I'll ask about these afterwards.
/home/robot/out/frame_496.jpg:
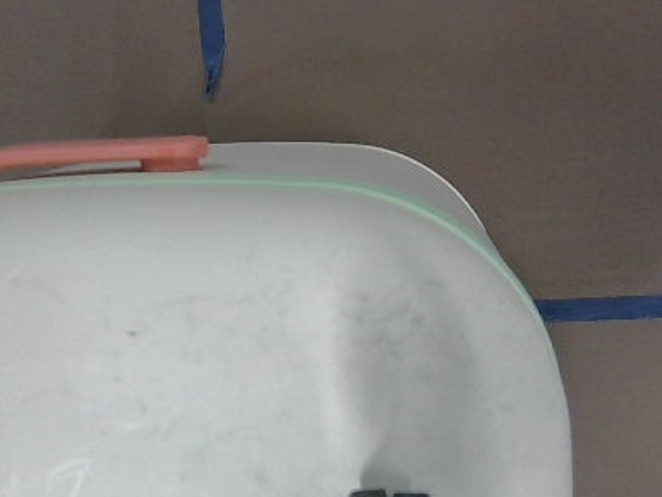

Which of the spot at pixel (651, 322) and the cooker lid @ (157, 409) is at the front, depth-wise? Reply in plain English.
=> The cooker lid @ (157, 409) is closer to the camera.
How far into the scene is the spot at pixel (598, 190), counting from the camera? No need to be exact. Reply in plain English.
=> Somewhere near 12 in.
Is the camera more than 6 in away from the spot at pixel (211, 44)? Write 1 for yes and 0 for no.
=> 1
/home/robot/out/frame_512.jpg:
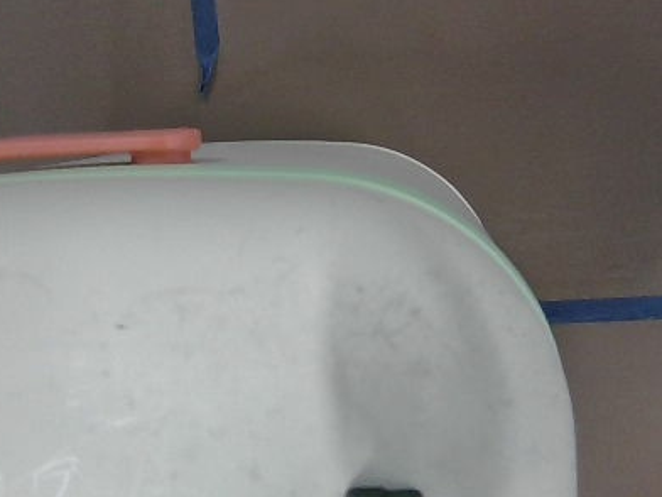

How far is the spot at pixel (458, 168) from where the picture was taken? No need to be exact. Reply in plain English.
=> It's about 12 in away.
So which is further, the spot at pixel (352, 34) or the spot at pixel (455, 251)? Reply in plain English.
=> The spot at pixel (352, 34), by depth.
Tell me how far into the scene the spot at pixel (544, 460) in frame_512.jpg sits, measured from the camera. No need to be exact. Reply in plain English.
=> Around 6 in.
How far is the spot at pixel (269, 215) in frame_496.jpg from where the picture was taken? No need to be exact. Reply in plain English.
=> Maybe 6 in.
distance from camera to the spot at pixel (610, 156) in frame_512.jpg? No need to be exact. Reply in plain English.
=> Roughly 12 in.
